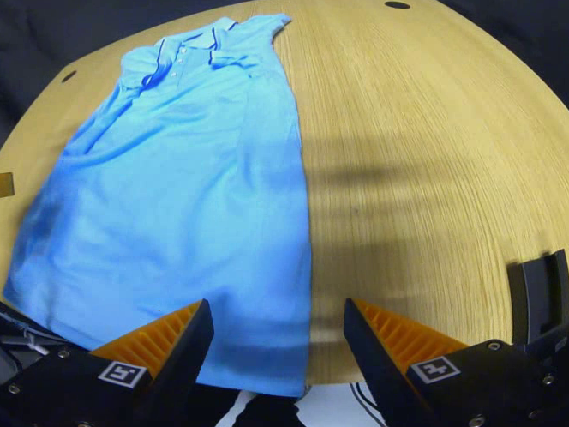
Between the surface at (180, 200) and the surface at (296, 287), which is at greater depth? Tell me briefly. Answer: That would be the surface at (180, 200).
Between the surface at (434, 195) and the surface at (202, 375), which is at greater depth? Tell me briefly. Answer: That would be the surface at (434, 195).
Between the surface at (416, 215) and the surface at (192, 195), which is at greater depth? Tell me briefly. Answer: That would be the surface at (192, 195).
Could you tell me how far apart the surface at (192, 195) and the surface at (202, 375) really are? Report lengths in centimeters. Tell me briefly. Answer: My estimate is 15.9 centimetres.
How far is the surface at (124, 278) from where the picture was taken? Report lengths in centimeters. Tell me briefly. Answer: 18.9 centimetres from the camera.
Could you tell me how far apart the surface at (434, 195) and the surface at (416, 215) really are? Report lengths in centimeters. Tell me briefly. Answer: Somewhere around 2.5 centimetres.
